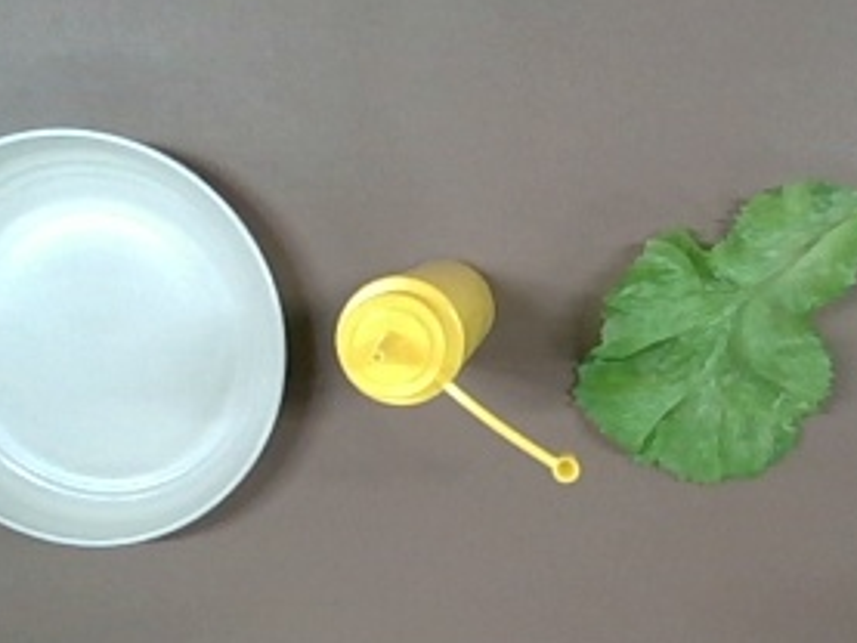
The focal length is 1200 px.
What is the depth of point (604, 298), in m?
0.578
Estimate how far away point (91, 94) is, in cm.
56.5
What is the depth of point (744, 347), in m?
0.572
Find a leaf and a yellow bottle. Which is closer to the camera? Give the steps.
Leaf: at (703, 372), depth: about 57.8 cm
Yellow bottle: at (409, 326), depth: about 43.5 cm
Comparison: 43.5 < 57.8
Closer to the camera: yellow bottle
